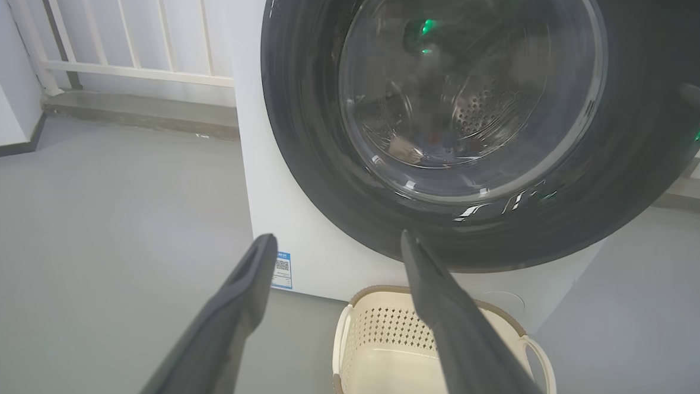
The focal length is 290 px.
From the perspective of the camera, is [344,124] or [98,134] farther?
[98,134]

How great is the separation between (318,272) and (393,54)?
408mm

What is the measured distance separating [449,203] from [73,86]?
2.227 m

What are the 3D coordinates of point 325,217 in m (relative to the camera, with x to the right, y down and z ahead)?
(-0.040, 0.037, 0.502)

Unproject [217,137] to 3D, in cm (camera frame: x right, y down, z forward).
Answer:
(-63.3, -28.2, 139.3)

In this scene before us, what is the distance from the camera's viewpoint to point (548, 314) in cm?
54.0

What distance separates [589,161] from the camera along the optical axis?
0.352 m

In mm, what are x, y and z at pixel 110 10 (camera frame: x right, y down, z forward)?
(-1098, -856, 1288)

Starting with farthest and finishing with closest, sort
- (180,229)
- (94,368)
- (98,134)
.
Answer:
(98,134) > (180,229) > (94,368)

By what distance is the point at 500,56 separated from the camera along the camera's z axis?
34.7 centimetres

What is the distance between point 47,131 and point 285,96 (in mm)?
1674

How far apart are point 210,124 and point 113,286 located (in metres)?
0.912

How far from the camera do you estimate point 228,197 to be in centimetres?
96.5

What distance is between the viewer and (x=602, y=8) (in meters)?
0.288

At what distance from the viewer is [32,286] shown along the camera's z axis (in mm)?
602

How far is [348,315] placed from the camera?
45.5 cm

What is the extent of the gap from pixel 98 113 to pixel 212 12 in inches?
32.51

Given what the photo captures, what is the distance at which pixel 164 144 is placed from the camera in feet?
4.242

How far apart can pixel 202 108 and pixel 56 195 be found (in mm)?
754

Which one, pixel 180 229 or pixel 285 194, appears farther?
pixel 180 229

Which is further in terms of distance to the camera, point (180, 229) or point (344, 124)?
point (180, 229)

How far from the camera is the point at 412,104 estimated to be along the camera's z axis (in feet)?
1.301

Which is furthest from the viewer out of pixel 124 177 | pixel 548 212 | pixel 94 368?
pixel 124 177
